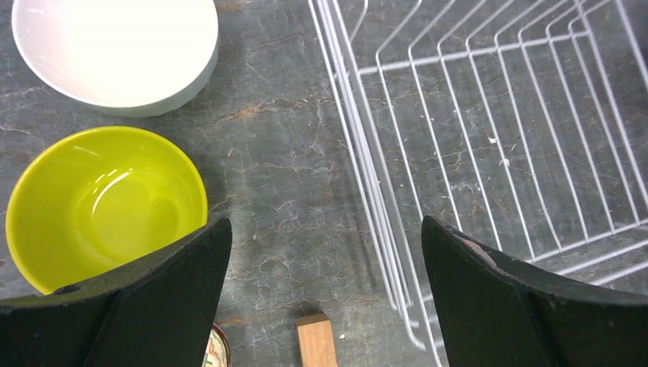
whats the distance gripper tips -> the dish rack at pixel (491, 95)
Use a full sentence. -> The distance from the fingertips to the dish rack at pixel (491, 95) is 26.2 centimetres.
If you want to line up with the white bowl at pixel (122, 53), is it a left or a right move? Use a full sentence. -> Relative to the end effector, the white bowl at pixel (122, 53) falls on the left.
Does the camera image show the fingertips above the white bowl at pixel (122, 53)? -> No.
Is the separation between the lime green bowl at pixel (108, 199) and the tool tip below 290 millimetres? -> yes
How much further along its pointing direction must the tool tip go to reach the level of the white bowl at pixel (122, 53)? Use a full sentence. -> The approach-axis offset between the TCP and the white bowl at pixel (122, 53) is 13.2 centimetres.
